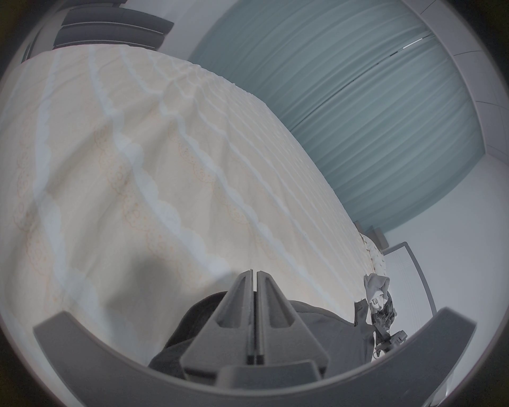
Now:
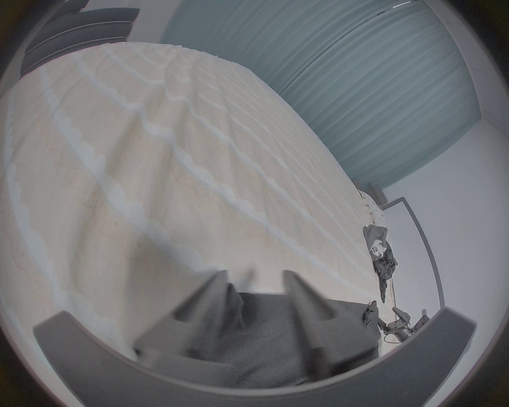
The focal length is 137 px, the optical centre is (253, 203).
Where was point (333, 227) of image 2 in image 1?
[333, 284]
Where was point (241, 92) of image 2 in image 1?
[249, 121]
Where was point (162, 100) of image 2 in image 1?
[150, 112]
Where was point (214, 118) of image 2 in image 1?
[207, 142]
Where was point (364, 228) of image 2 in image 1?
[365, 277]
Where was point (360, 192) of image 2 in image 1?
[362, 236]
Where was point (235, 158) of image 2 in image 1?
[219, 195]
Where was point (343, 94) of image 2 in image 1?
[352, 136]
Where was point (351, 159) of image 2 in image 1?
[355, 201]
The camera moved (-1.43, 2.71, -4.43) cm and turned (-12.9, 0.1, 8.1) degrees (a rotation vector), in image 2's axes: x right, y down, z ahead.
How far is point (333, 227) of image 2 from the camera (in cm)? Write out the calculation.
Same point in image 1: (333, 284)
Lens distortion: too large to triangulate
Estimated depth ≈ 31.0 cm
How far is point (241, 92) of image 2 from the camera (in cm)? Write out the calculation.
Same point in image 1: (249, 121)
Lens distortion: too large to triangulate
Estimated depth ≈ 34.6 cm
